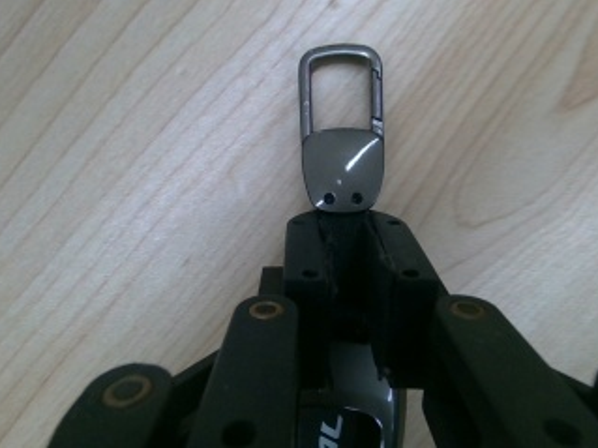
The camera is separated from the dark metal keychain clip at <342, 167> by 0.09m.
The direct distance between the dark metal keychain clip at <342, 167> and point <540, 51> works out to 0.07m.
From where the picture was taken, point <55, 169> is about 0.11m away.
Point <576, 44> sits 0.11m from the camera.
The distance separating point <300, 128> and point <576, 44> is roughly 0.08m.
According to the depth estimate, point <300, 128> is 0.11m from the camera.
